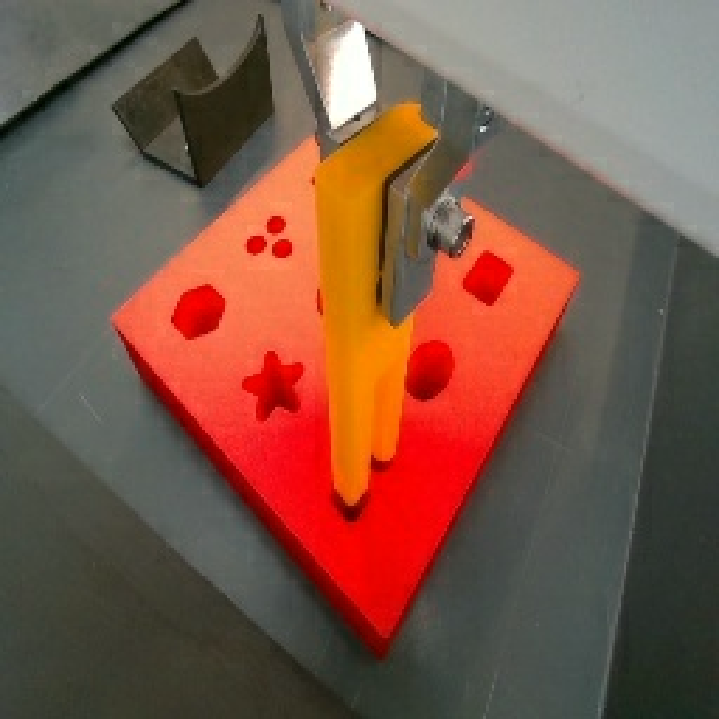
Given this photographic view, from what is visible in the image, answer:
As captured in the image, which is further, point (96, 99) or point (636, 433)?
point (96, 99)

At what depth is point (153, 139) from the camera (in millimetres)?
448

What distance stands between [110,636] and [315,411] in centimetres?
12.9

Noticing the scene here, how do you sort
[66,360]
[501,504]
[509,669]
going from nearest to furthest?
[509,669]
[501,504]
[66,360]

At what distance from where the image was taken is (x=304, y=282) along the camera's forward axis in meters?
0.301

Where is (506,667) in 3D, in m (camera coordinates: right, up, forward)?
(0.086, -0.126, 0.241)

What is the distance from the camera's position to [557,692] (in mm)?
235

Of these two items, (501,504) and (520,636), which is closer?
(520,636)

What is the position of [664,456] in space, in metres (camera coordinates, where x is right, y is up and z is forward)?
(0.202, -0.045, 0.280)

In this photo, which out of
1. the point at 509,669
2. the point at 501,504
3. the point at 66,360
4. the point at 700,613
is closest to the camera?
the point at 700,613

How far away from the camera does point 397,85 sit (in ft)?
1.654

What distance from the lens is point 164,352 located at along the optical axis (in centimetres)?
27.5

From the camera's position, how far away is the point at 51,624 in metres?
0.191

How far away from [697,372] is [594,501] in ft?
0.312

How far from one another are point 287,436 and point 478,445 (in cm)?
10.8

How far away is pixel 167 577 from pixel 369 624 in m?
0.116

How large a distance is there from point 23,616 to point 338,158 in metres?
0.199

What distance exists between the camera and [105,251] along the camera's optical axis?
1.269 feet

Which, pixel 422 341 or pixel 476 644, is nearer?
pixel 476 644

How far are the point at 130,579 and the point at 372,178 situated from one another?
0.684ft

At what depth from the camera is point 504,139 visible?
0.459 m

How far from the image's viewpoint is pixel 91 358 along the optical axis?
335 mm

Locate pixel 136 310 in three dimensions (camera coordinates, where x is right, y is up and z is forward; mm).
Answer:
(-143, 26, 290)
